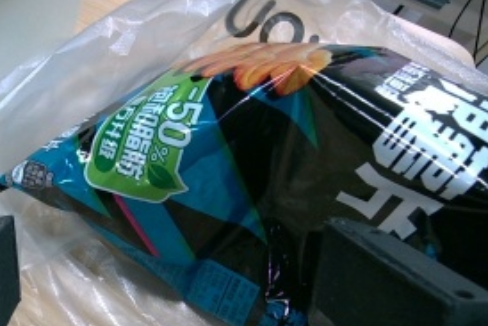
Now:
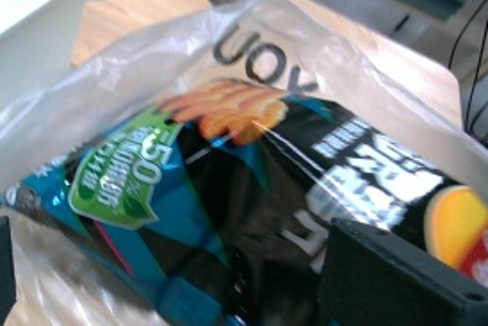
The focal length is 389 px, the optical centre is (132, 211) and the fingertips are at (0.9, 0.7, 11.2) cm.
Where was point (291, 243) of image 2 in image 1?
[348, 207]
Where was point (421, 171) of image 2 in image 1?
out of view
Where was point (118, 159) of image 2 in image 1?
[140, 123]
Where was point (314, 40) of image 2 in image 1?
[334, 4]
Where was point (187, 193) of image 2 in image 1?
[222, 156]
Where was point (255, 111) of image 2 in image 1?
[297, 57]
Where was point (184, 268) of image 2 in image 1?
[216, 247]
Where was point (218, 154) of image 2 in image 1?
[257, 107]
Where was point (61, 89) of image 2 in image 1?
[70, 51]
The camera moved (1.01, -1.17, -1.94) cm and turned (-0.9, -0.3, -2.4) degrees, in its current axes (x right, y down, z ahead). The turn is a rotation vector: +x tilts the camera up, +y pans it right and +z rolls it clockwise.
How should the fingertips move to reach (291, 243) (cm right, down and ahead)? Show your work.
Match in image 1: (348, 207)
Lens distortion: small
Corrected for the turn = (348, 207) rotated by (0.9, 0.3, 2.4) degrees = (351, 210)
Parallax in x = 351 - 291 = 60 px
Pixels from centre = 351 - 132 = 219 px
Depth = (focal length * move right - pixels from centre * move ahead) / parallax = (389 * 1.01 - 219 * (-1.94)) / 60 = (392.89 - (-424.86)) / 60 = 817.75 / 60 = 13.6 cm
Right of the camera = (x - centre x) * depth / focal length = (291 - 132) * 13.6 / 389 = 5.6 cm
Down from the camera = (y - centre y) * depth / focal length = (243 - 211) * 13.6 / 389 = 1.1 cm
From the fingertips = (right, down, depth) - fingertips = (5.6, 1.1, 13.6) - (0.9, 0.7, 11.2) = (4.7, 0.4, 2.4) cm
Between the fingers? no
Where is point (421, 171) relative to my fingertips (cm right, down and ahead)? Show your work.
Match in image 1: out of view, so can't triangulate
Depth ~ 12.5 cm
Right of the camera = (x - centre x) * depth / focal length = (421 - 132) * 12.5 / 389 = 9.3 cm
Down from the camera = (y - centre y) * depth / focal length = (171 - 211) * 12.5 / 389 = -1.3 cm
From the fingertips = (right, down, depth) - fingertips = (9.3, -1.3, 12.5) - (0.9, 0.7, 11.2) = (8.4, -2.0, 1.3) cm
Between the fingers? no
